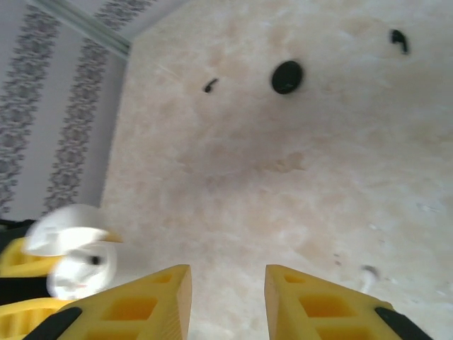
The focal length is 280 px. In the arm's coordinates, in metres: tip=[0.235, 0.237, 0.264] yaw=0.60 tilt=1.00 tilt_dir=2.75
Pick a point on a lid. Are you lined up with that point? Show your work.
Lid: at (81, 222)
Going straight down, the gripper lands at: (390, 269)
Offset right in the image ≈ -0.059 m
Offset up in the image ≈ 0.021 m
Image right, in the arm's axes = (cos(yaw), sin(yaw)) = (cos(0.60), sin(0.60)) = (0.825, 0.565)
Image up, in the arm's axes = (-sin(yaw), cos(yaw)) = (-0.565, 0.825)
Move = offset right × image right + offset up × image up = -0.059 × (0.825, 0.565) + 0.021 × (-0.565, 0.825) = (-0.061, -0.016) m
Goal = tip + move = (0.235, 0.237) + (-0.061, -0.016) = (0.174, 0.221) m
Distance to move = √((-0.061)² + (-0.016)²) = 0.063 m
Lined up (within 0.02 m)? 0.063 ≥ 0.02, so no
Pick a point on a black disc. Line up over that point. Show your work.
Black disc: at (288, 74)
Going straight down, the gripper lands at: (390, 269)
Offset right in the image ≈ -0.080 m
Offset up in the image ≈ 0.261 m
Image right, in the arm's axes = (cos(yaw), sin(yaw)) = (cos(0.60), sin(0.60)) = (0.825, 0.565)
Image up, in the arm's axes = (-sin(yaw), cos(yaw)) = (-0.565, 0.825)
Move = offset right × image right + offset up × image up = -0.080 × (0.825, 0.565) + 0.261 × (-0.565, 0.825) = (-0.213, 0.170) m
Goal = tip + move = (0.235, 0.237) + (-0.213, 0.170) = (0.022, 0.407) m
Distance to move = √((-0.213)² + 0.170²) = 0.273 m
Lined up before the move (within 0.02 m)? 0.273 ≥ 0.02, so no
